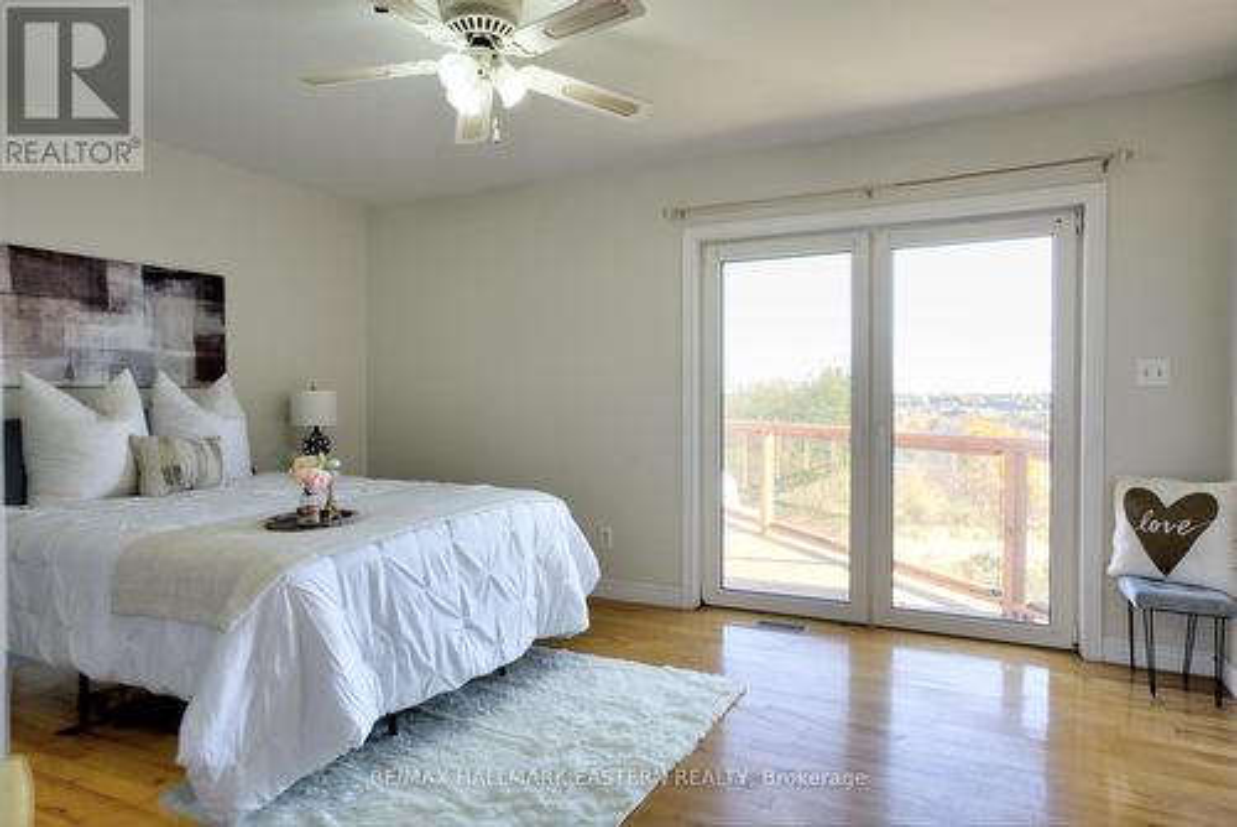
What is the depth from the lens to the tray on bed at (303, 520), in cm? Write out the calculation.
Edges: (263, 523), (353, 518)
Real span across the line of sight ≈ 30.2 cm
Apparent span = √((353 − 263)² + (523 − 518)²) = 90 px
Focal length ≈ 750 px
Distance from the camera = focal length × real span ÷ apparent span = 750 × 30.2 ÷ 90 = 251.7 cm
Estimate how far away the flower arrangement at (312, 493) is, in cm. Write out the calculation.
Edges: (308, 453), (317, 524)
Real span across the line of sight ≈ 24.2 cm
Apparent span = √((317 − 308)² + (524 − 453)²) = 72 px
Distance from the camera = focal length × real span ÷ apparent span = 750 × 24.2 ÷ 72 = 252.1 cm
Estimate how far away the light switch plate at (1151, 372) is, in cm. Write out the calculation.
Edges: (1135, 372), (1171, 372)
Real span across the line of sight ≈ 14.9 cm
Apparent span = 1171 − 1135 = 36 px
Distance from the camera = focal length × real span ÷ apparent span = 750 × 14.9 ÷ 36 = 310.4 cm
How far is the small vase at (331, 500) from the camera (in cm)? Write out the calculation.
Edges: (329, 478), (337, 521)
Real span across the line of sight ≈ 15.2 cm
Apparent span = √((337 − 329)² + (521 − 478)²) = 44 px
Distance from the camera = focal length × real span ÷ apparent span = 750 × 15.2 ÷ 44 = 259.1 cm
